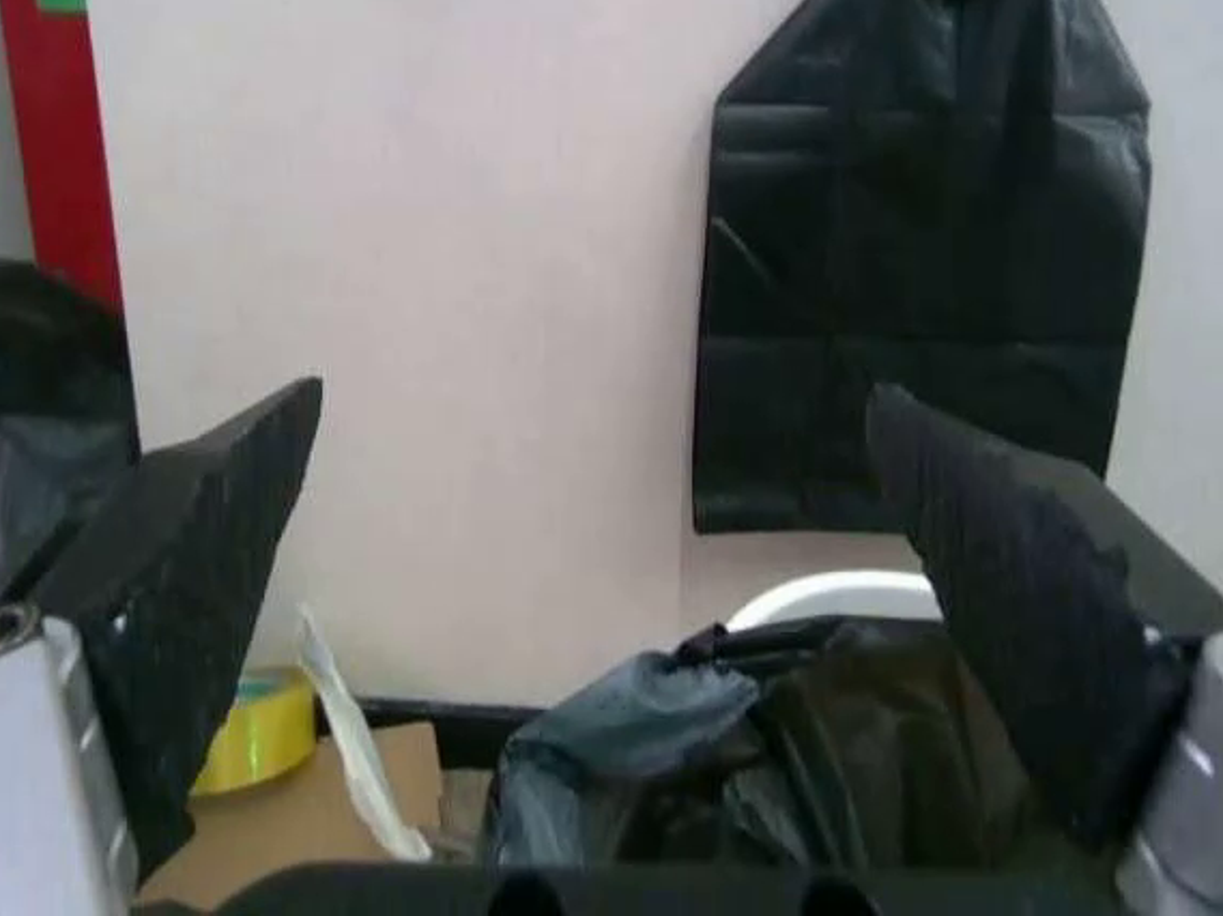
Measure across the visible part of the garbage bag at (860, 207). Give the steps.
True span ≈ 30.5 cm
Edge pixels: (707, 200), (1145, 221)
Span in the image = √((1145 − 707)² + (221 − 200)²) = 439 px
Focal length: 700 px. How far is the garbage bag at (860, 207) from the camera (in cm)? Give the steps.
Depth = focal length × true span ÷ span in the image = 700 × 30.5 ÷ 439 = 48.6 cm
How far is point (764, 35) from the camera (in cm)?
48.0
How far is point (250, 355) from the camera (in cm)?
55.2
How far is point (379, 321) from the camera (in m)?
0.542
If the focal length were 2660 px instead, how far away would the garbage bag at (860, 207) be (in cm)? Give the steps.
Depth = focal length × true span ÷ span in the image = 2660 × 30.5 ÷ 439 = 184.8 cm
